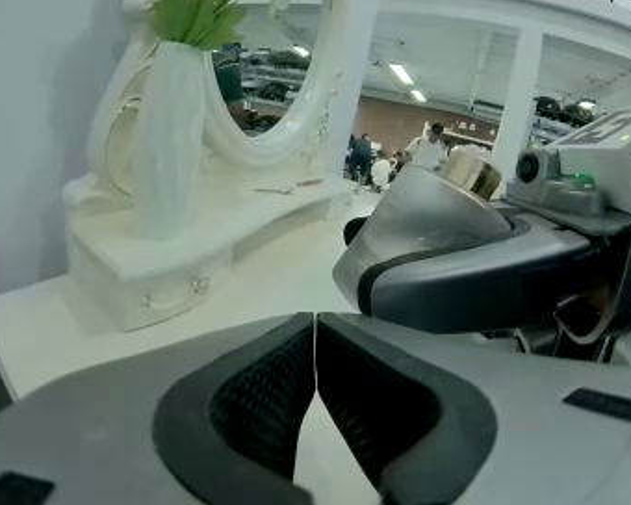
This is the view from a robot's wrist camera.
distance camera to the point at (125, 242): 10.5in
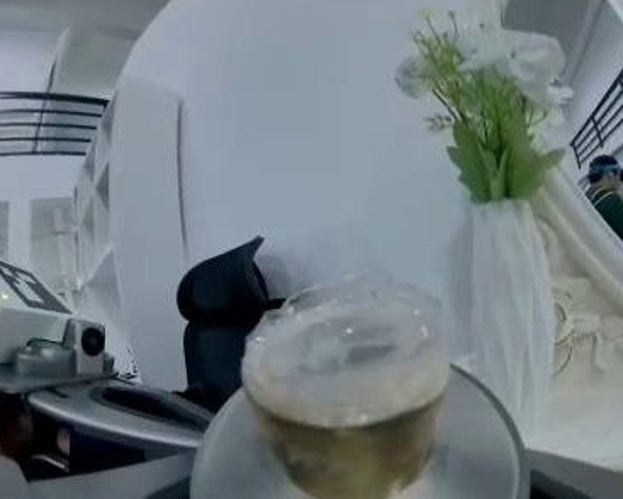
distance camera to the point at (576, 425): 4.5in
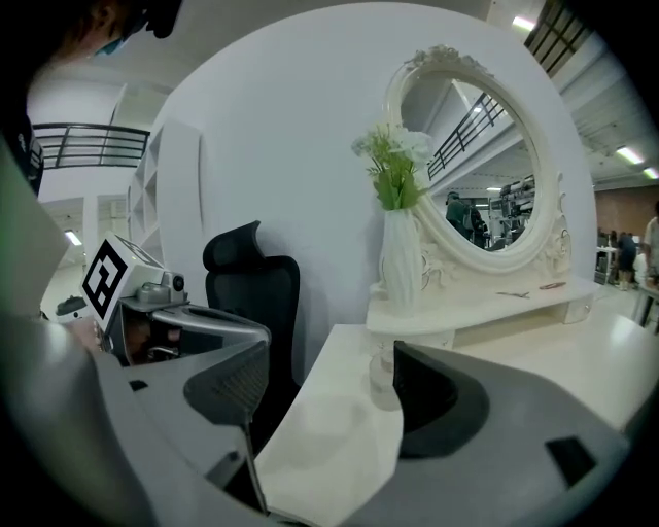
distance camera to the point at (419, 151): 6.6in
